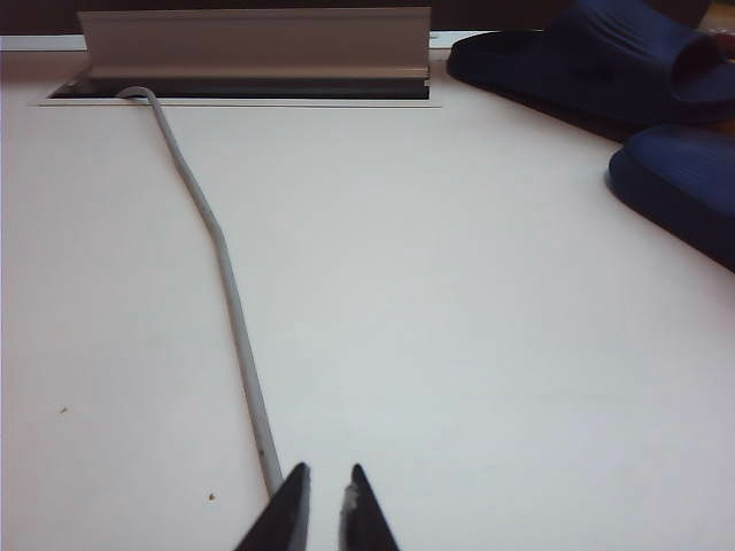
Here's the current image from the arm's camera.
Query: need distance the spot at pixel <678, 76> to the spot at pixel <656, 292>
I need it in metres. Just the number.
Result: 0.20
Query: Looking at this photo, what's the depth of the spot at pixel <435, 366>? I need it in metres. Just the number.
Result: 0.25
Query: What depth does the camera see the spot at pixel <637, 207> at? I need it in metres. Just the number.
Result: 0.34
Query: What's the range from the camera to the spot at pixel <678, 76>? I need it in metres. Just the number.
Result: 0.39
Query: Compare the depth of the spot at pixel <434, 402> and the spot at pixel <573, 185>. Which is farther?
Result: spot at pixel <573, 185>
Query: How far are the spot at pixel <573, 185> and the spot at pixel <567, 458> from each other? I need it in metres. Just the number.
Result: 0.22
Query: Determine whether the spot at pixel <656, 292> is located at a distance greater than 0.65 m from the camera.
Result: No.
